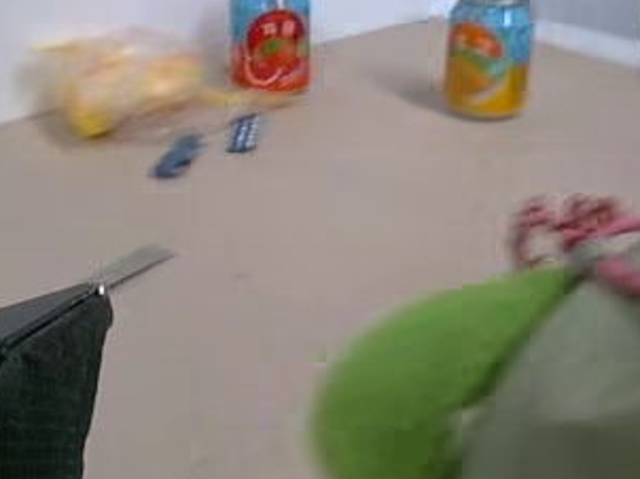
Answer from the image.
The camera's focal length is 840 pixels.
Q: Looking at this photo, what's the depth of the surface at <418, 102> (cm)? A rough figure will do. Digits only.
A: 68
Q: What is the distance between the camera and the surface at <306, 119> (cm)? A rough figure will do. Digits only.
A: 64
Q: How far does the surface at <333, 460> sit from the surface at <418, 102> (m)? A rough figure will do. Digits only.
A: 0.56
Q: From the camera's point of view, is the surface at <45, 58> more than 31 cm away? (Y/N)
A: Y
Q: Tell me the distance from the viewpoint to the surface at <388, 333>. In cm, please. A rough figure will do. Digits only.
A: 15
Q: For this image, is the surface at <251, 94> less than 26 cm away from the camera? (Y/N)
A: N
